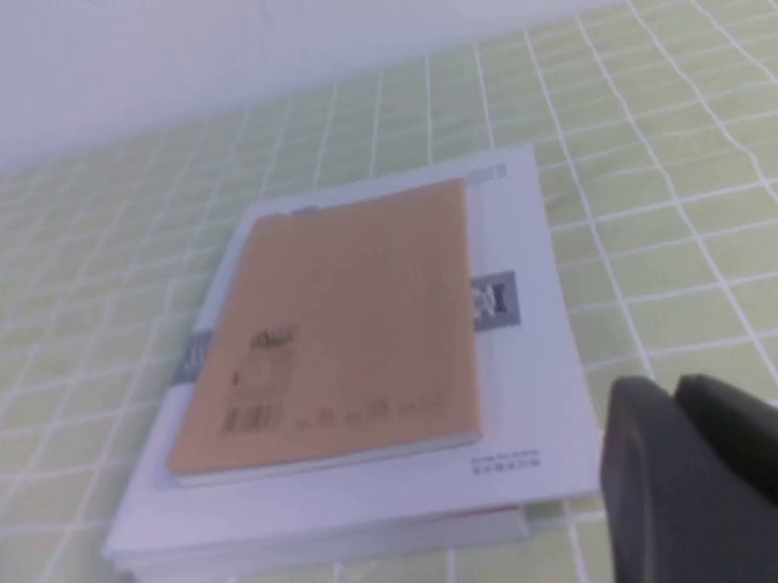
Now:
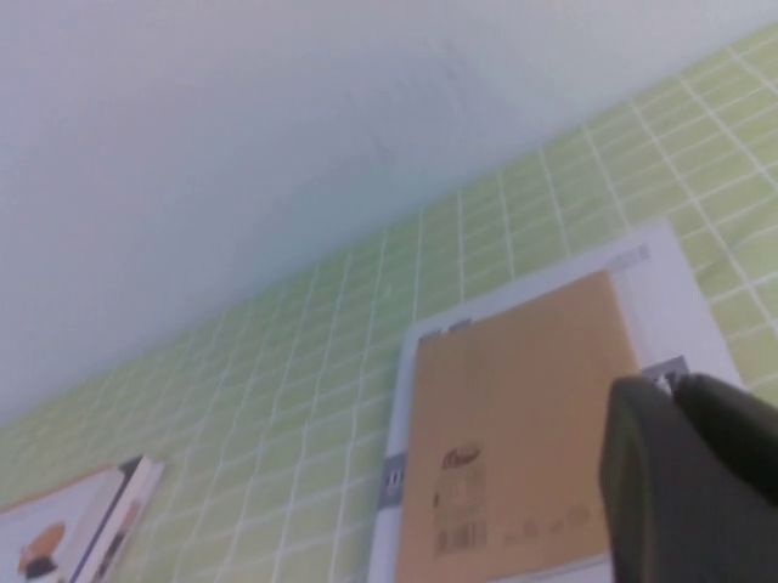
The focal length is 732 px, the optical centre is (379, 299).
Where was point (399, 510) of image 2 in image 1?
[193, 386]
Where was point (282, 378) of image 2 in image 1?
[99, 241]
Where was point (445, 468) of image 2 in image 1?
[253, 347]
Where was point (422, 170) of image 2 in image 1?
[299, 54]
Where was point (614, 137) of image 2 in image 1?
[499, 63]
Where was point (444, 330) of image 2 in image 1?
[286, 213]
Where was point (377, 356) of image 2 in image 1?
[209, 234]
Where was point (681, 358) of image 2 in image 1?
[511, 274]
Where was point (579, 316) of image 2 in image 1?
[425, 220]
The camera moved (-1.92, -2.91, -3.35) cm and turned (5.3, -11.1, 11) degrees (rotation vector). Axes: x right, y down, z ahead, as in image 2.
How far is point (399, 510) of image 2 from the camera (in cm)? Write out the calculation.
In image 1: (193, 386)
Lens distortion: small
Without the rotation = (193, 386) rotated by (-5.3, 11.1, -11) degrees = (362, 472)
Parallax in y = 472 − 510 = -38 px
Pixels from centre = 472 − 299 = 173 px
Depth = (focal length × move down − pixels from centre × move ahead) ÷ parallax = (732 × (-2.91) − 173 × (-3.35)) ÷ (-38) = (-2130.12 − (-579.55)) ÷ (-38) = -1550.57 ÷ (-38) = 40.8 cm
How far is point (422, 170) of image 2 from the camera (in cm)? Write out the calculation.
In image 1: (299, 54)
Lens distortion: small
Without the rotation = (299, 54) rotated by (-5.3, 11.1, -11) degrees = (403, 134)
Parallax in y = 134 − 170 = -36 px
Pixels from centre = 134 − 299 = -165 px
Depth = (focal length × move down − pixels from centre × move ahead) ÷ parallax = (732 × (-2.91) − (-165) × (-3.35)) ÷ (-36) = (-2130.12 − 552.75) ÷ (-36) = -2682.87 ÷ (-36) = 74.5 cm
